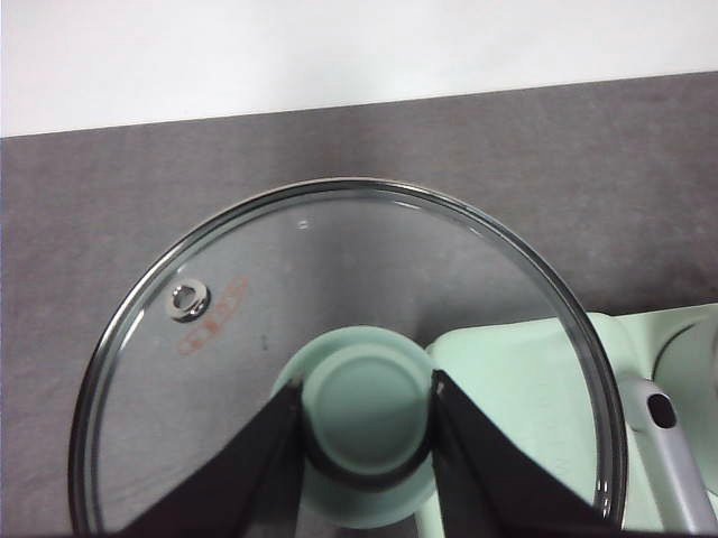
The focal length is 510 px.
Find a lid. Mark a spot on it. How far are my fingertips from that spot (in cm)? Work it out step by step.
Where the fingertips would meet: pixel (371, 391), depth ~ 12.3 cm
Lid: pixel (554, 398), depth ~ 16.6 cm
Forward = object depth - fingertip depth = 16.6 - 12.3 = 4.3 cm
Right of the fingertips ~ 6.0 cm
Down from the fingertips ~ 1.2 cm
Straight-line distance = sqrt(forward**2 + right**2 + down**2) = sqrt(4.3**2 + 6.0**2 + 1.2**2) = 7.5 cm
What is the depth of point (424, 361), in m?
0.118
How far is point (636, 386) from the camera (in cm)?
36.5
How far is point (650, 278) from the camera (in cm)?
53.0
